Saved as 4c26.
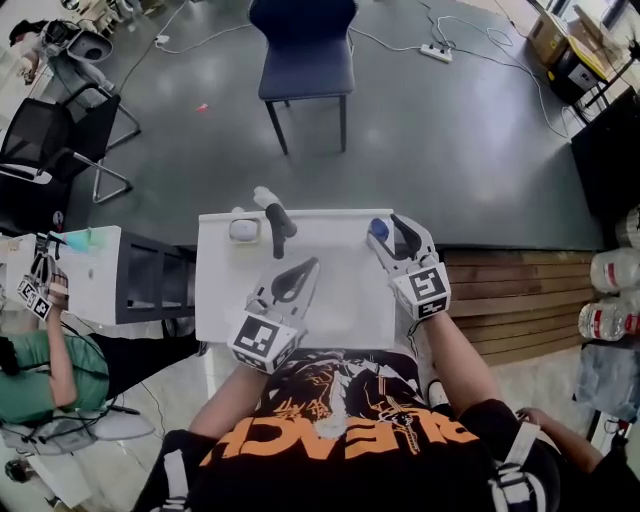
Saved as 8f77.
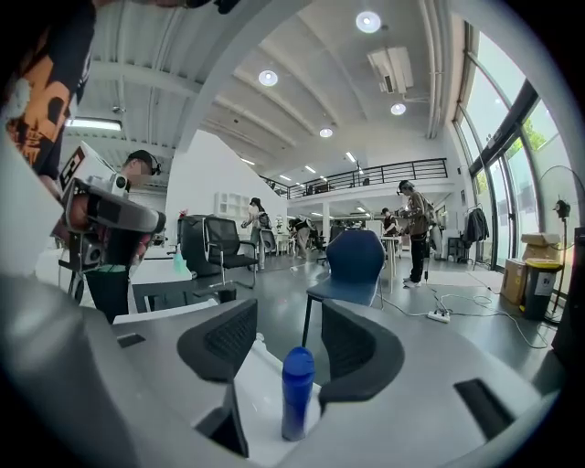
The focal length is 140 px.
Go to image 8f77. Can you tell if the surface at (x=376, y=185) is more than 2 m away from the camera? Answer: yes
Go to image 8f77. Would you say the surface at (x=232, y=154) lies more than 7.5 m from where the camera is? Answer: no
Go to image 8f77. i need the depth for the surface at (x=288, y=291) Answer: Measured from the camera, the surface at (x=288, y=291) is 1.8 m away.
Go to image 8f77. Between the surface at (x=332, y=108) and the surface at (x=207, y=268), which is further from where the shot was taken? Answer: Comparing the surface at (x=207, y=268) with the surface at (x=332, y=108), the object at greater depth is the surface at (x=332, y=108).
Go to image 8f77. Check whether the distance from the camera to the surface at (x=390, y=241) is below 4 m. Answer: yes
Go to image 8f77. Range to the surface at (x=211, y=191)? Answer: Relative to the camera, the surface at (x=211, y=191) sits at a depth of 3.2 m.
